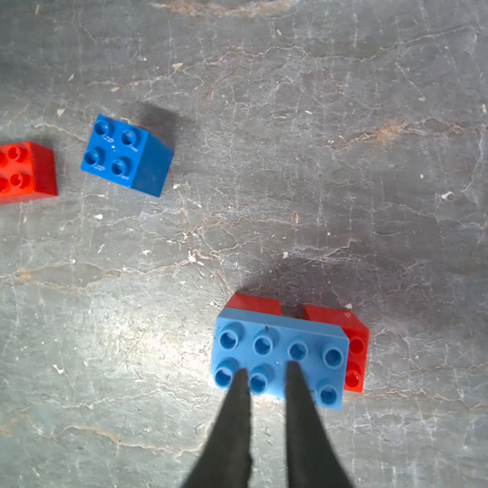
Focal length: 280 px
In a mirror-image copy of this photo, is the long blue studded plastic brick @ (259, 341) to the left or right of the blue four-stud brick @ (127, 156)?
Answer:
Left.
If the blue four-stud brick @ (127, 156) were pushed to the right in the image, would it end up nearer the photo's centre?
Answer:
Yes.
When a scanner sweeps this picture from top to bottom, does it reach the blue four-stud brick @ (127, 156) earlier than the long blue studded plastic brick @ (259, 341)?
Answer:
Yes.
